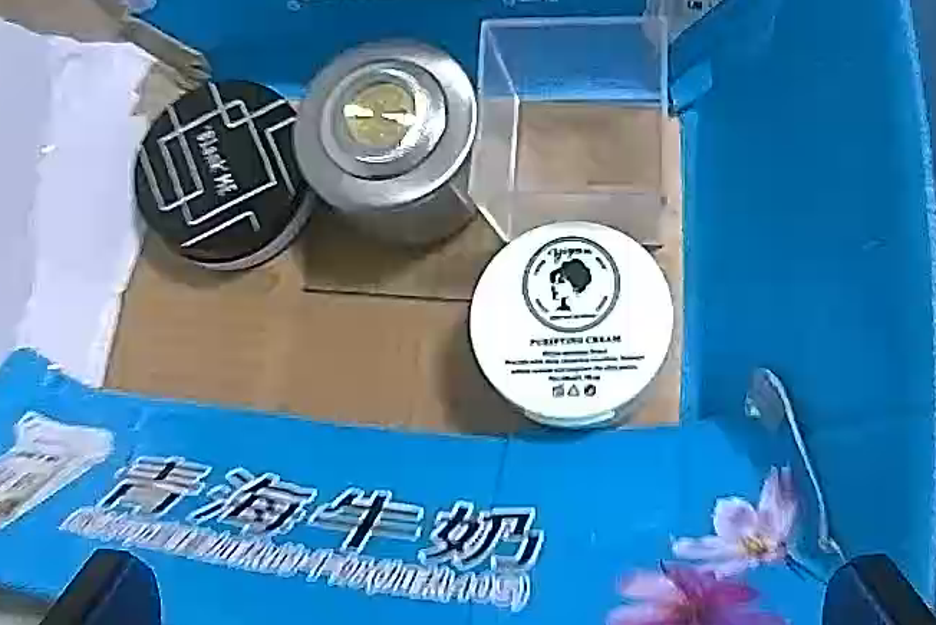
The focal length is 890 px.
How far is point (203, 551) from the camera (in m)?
0.247
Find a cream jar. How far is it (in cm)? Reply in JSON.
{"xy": [572, 323], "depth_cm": 28.6}
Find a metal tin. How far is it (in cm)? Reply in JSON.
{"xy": [391, 145], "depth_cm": 30.0}
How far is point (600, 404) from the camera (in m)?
0.278
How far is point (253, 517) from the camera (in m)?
0.267
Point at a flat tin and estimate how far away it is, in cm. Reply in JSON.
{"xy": [220, 170], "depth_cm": 33.2}
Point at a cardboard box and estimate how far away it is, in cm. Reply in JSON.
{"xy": [783, 145], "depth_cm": 27.9}
